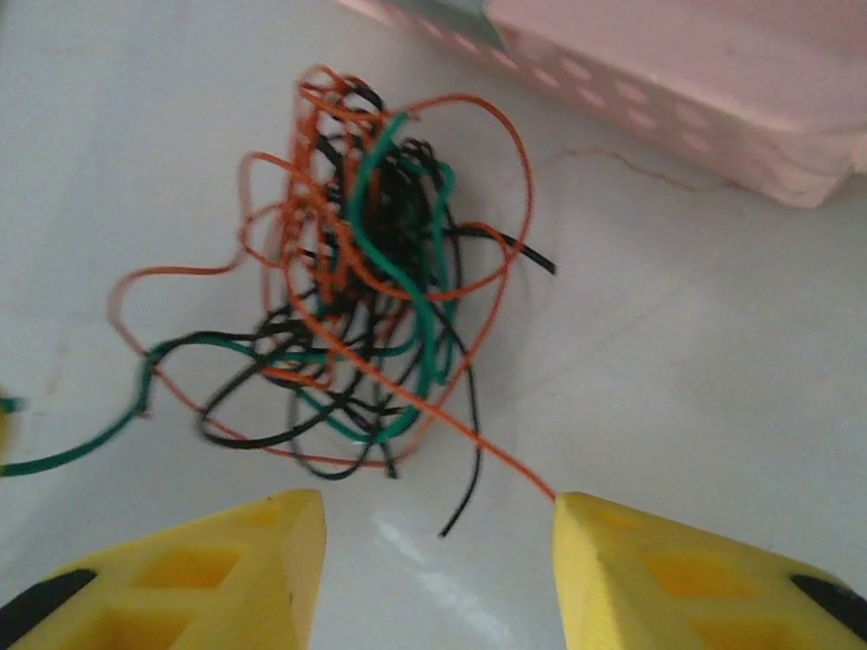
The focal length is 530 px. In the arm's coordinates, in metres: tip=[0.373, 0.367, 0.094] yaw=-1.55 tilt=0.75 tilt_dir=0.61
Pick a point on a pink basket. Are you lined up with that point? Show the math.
Pink basket: pixel (748, 87)
Going straight down, the gripper lands at: (550, 469)
Gap right in the picture ≈ 0.051 m
Gap up in the picture ≈ 0.060 m
Picture right, in the arm's axes = (cos(yaw), sin(yaw)) = (cos(-1.55), sin(-1.55)) = (0.021, -1.000)
Picture up, in the arm's axes = (-sin(yaw), cos(yaw)) = (1.000, 0.021)
Move = gap right * picture right + gap up * picture up = 0.051 * (0.021, -1.000) + 0.060 * (1.000, 0.021) = (0.061, -0.050) m
New position = tip + move = (0.373, 0.367) + (0.061, -0.050) = (0.434, 0.317) m
Length of the move = sqrt(0.061^2 + (-0.050)^2) = 0.079 m
Lined up (within 0.02 m)? 0.079 >= 0.02, so no
